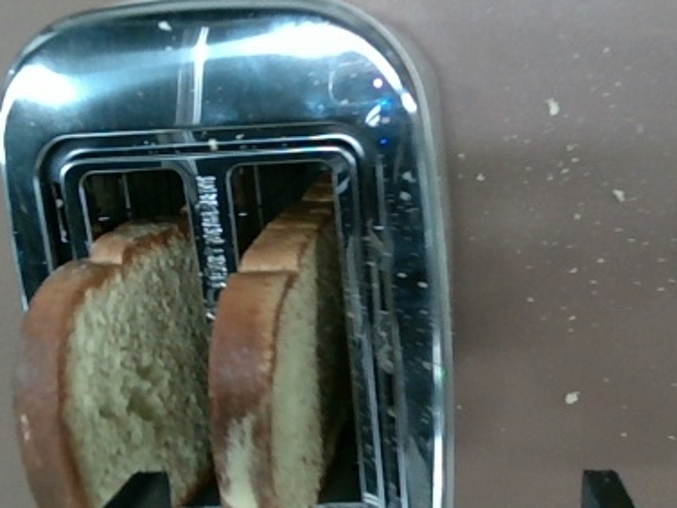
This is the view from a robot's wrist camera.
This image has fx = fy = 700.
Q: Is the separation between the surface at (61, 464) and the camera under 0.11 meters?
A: No
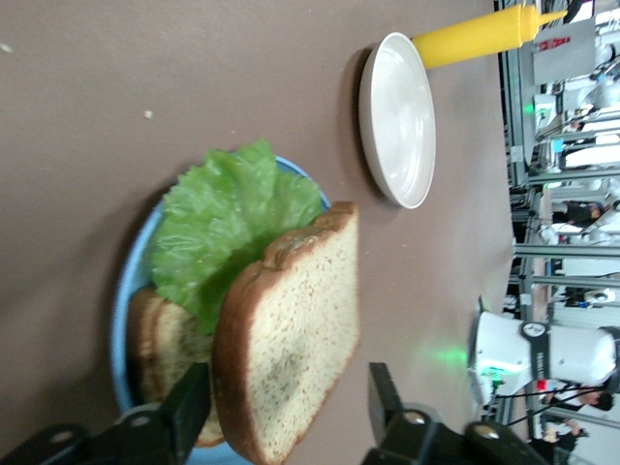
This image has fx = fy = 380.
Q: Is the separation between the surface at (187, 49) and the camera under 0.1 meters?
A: No
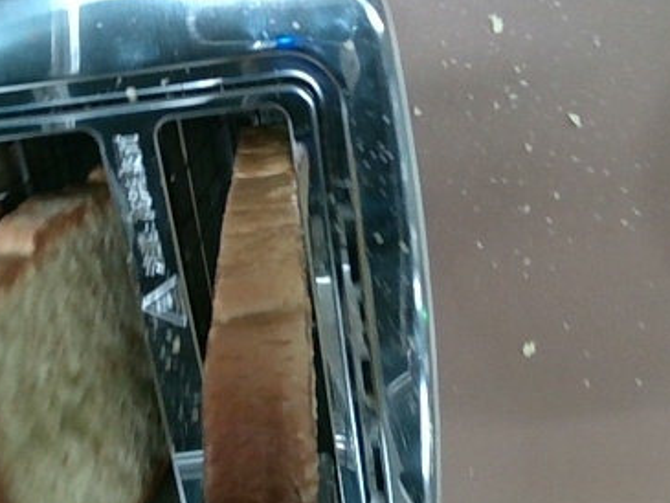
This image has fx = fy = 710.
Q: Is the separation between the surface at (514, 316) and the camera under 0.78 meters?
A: Yes
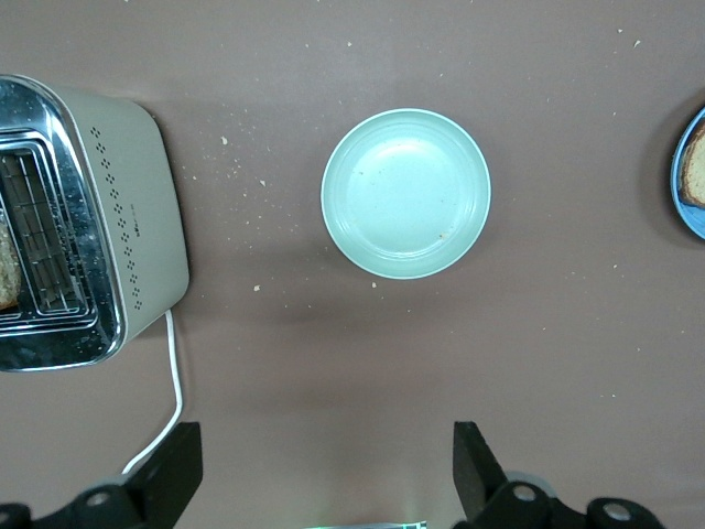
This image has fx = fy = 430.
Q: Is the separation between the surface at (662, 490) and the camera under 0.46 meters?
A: No
